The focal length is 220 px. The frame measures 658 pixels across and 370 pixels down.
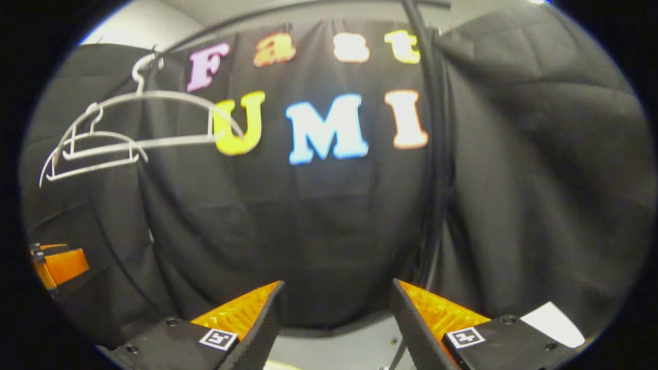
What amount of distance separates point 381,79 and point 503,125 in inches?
23.67

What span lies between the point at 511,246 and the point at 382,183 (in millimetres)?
618

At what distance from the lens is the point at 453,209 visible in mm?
828

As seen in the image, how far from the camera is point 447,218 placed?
2.843 feet

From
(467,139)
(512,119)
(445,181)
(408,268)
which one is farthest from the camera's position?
(408,268)

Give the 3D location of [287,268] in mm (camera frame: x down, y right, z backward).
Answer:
(451, -202, -937)

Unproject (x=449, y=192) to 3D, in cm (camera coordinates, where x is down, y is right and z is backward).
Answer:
(3.4, 54.1, -84.9)

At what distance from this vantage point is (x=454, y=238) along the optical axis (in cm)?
82.2

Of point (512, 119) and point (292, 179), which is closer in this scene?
point (512, 119)

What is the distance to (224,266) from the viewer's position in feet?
3.044

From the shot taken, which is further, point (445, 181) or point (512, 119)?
point (445, 181)

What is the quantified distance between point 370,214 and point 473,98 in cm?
74.0

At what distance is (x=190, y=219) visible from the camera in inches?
35.87

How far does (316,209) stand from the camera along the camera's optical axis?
0.926m

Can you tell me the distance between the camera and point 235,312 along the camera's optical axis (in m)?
0.092

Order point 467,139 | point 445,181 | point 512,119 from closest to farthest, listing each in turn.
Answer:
1. point 512,119
2. point 467,139
3. point 445,181

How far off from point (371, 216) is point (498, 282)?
0.647m

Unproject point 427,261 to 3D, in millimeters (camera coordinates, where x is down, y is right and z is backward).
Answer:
(447, 508, -961)

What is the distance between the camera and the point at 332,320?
973 mm

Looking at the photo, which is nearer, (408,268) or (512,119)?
(512,119)

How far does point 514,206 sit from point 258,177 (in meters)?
1.055

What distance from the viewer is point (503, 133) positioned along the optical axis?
569mm

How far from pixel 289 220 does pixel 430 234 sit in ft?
2.244
